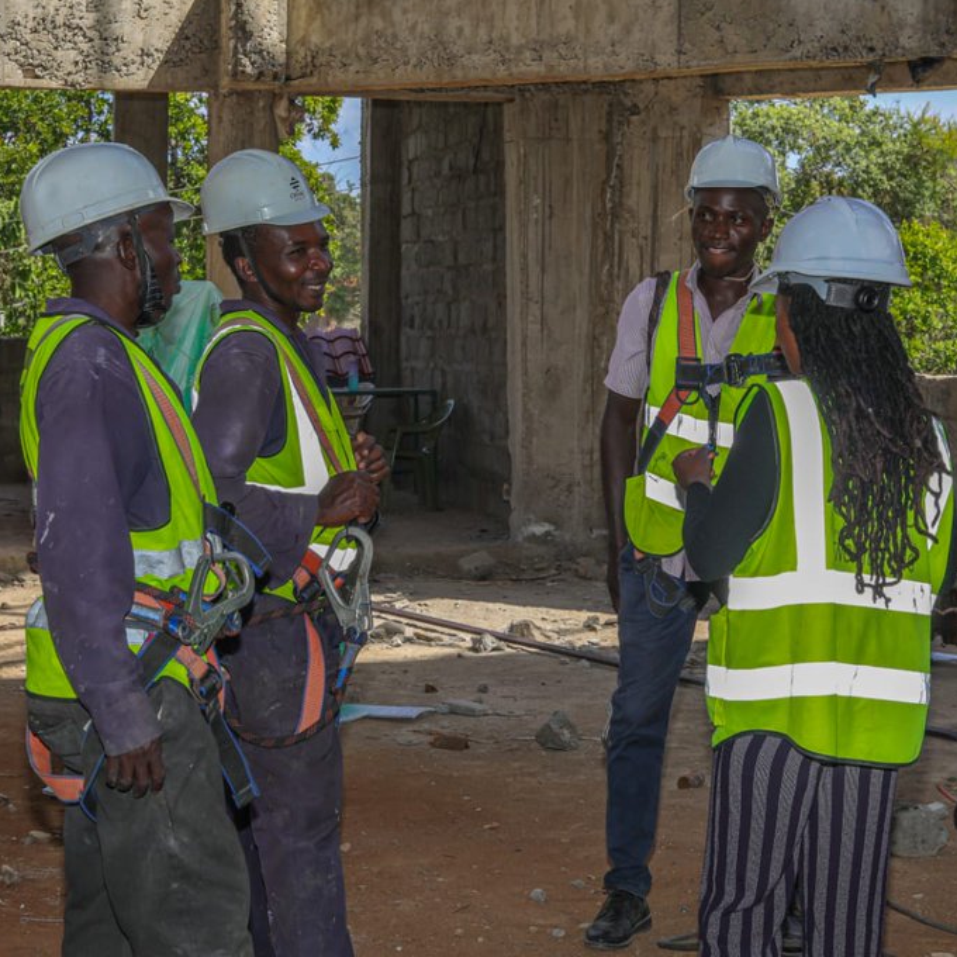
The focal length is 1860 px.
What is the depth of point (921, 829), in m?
5.422
